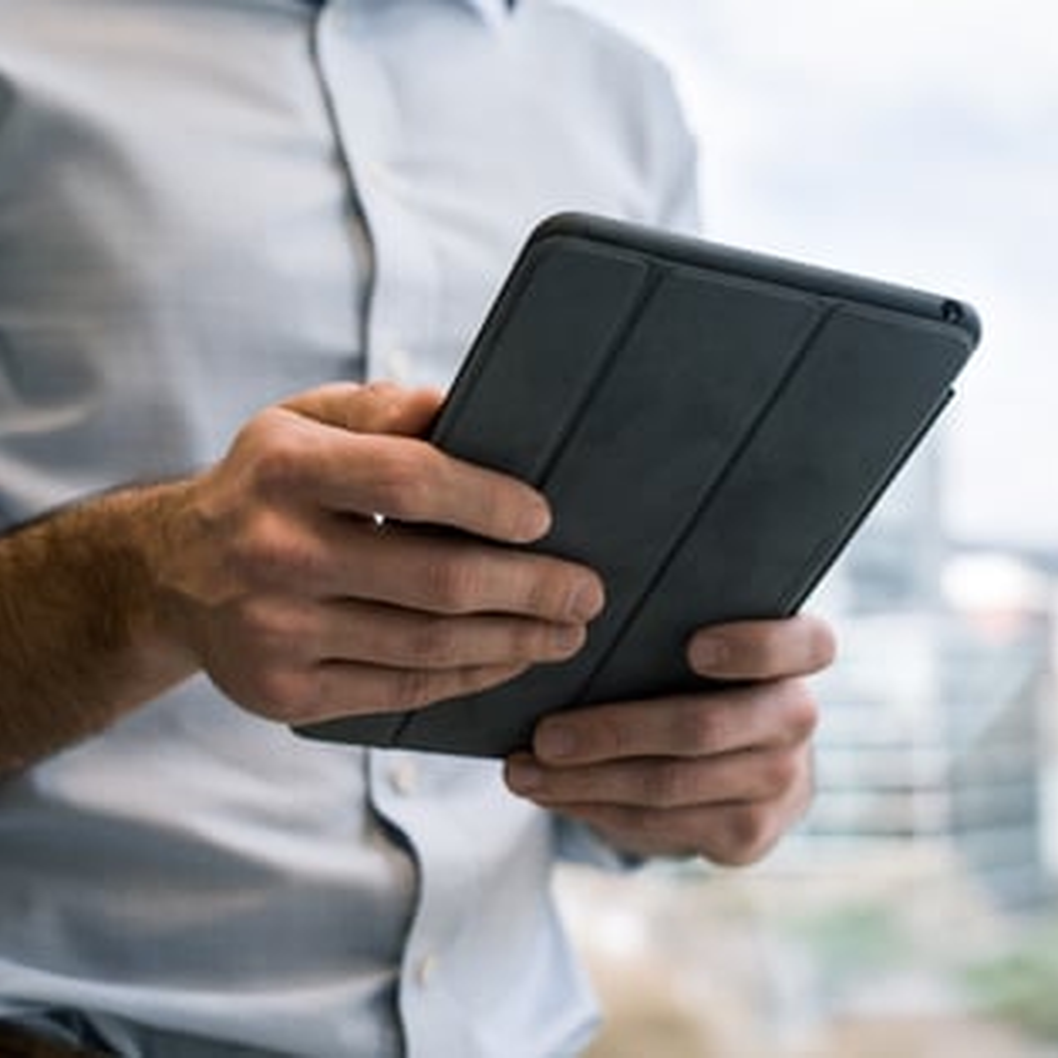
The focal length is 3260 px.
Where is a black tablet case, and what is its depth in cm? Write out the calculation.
Position in the image: (678, 443)
Opposite edges: (335, 739), (874, 281)
Apparent size = √((874 − 335)² + (739 − 281)²) = 707 px
True size ≈ 24.0 cm
Depth = focal length × true size ÷ apparent size = 3260 × 24.0 ÷ 707 = 110.7 cm
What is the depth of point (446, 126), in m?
1.503
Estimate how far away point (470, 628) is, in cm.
109.1
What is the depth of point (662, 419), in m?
1.096
